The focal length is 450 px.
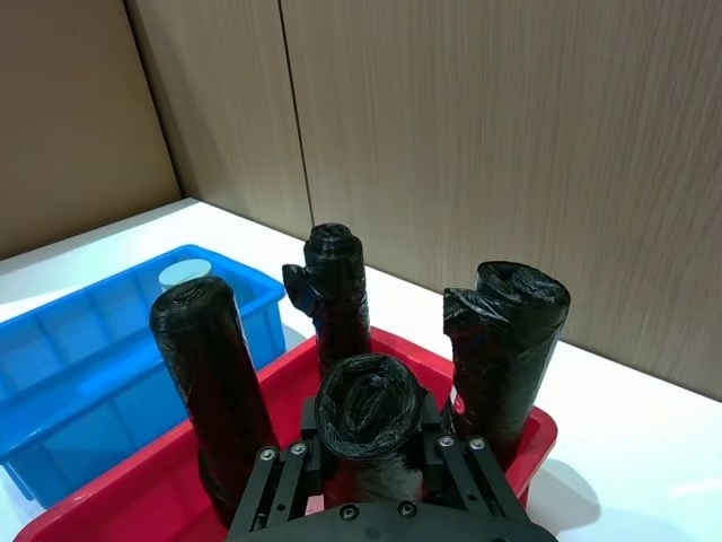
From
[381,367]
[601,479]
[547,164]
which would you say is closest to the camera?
[381,367]

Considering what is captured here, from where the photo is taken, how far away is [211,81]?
2.137 feet

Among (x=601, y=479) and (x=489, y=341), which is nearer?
(x=489, y=341)

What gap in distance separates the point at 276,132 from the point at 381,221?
199 mm

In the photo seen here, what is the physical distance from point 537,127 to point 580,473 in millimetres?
256

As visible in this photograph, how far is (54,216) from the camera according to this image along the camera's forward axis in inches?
29.10

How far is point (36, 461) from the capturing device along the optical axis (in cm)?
28.2

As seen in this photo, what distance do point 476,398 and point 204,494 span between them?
192mm

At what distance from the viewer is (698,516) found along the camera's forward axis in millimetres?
266

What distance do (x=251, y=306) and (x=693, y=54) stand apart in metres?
0.357

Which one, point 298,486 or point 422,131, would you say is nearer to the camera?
point 298,486

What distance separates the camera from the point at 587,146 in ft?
1.082

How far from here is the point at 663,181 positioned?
0.996 ft

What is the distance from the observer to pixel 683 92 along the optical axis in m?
0.277

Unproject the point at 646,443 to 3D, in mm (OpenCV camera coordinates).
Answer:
(204, 122, 312)

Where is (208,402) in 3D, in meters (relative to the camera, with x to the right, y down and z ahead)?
(-0.078, 0.068, 0.230)

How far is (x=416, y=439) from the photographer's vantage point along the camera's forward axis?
0.472 feet

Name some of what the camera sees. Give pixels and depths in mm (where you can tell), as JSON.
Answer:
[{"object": "cotton swabs", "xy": [186, 273]}, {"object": "blue box", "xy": [79, 373], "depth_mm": 425}]
